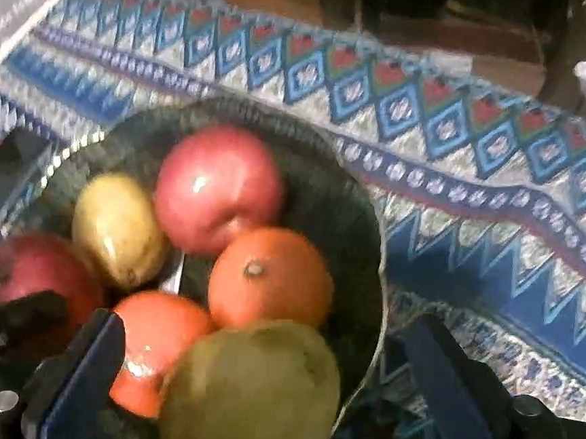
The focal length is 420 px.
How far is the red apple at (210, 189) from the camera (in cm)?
22.6
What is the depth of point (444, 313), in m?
0.190
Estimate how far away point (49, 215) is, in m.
0.263
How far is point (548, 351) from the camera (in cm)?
17.0
